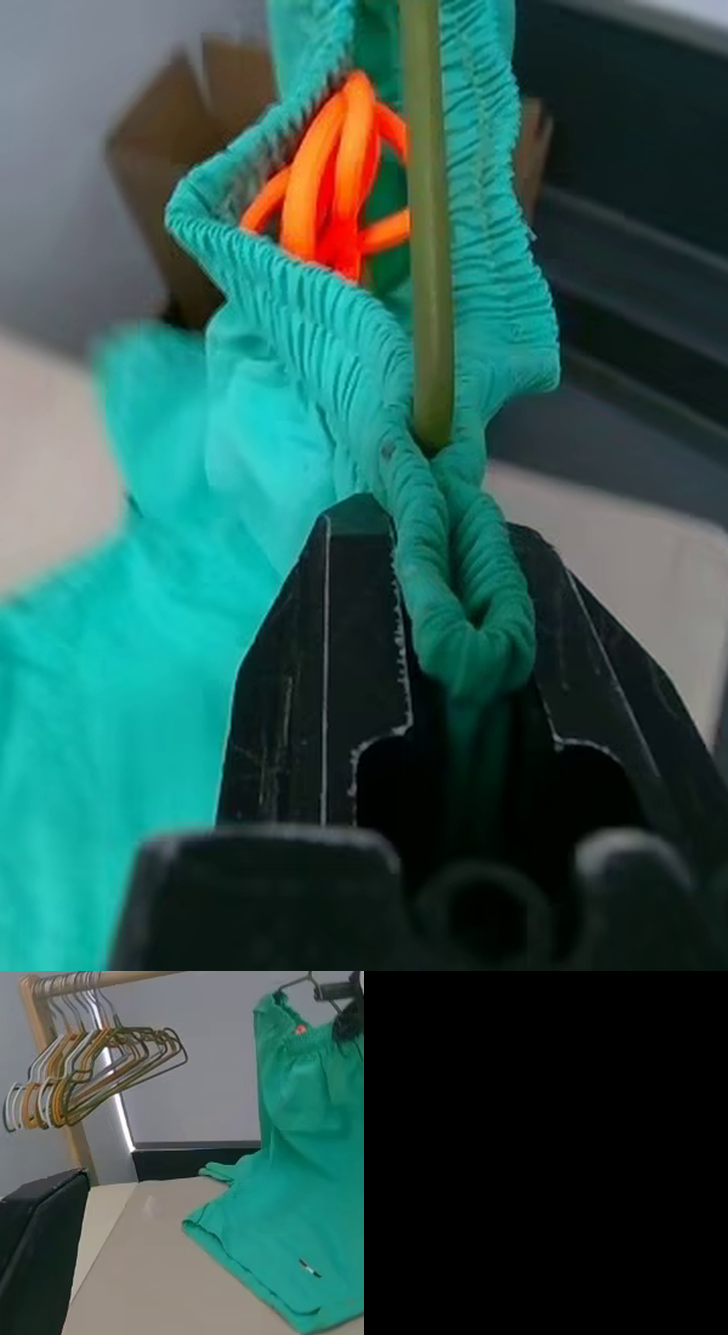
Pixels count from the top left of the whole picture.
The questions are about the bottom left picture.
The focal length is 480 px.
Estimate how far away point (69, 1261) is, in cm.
8.9
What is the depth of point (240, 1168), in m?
0.663
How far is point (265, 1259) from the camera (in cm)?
48.2
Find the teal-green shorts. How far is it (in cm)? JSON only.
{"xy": [331, 1171], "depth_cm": 54.9}
